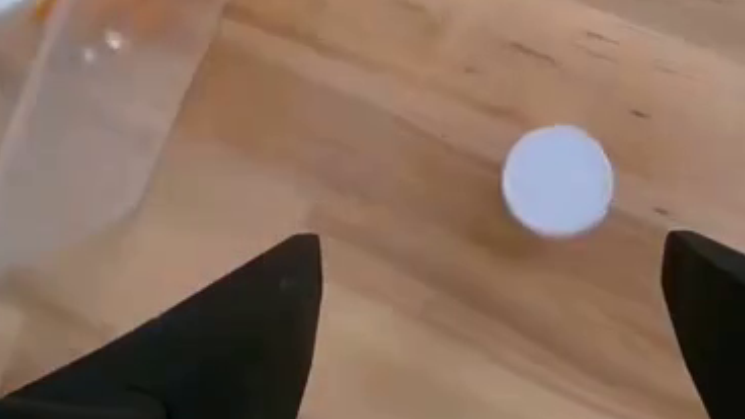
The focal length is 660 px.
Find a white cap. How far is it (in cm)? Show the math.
Location: (557, 175)
Edge pixels: (557, 126), (557, 237)
Size in the image = 237 - 126 = 111 px
Actual size ≈ 2.7 cm
Distance from the camera = focal length × actual size / size in the image = 660 × 2.7 / 111 = 16.1 cm
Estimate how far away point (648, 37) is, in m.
0.215
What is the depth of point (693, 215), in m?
0.215
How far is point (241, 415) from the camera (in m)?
0.074
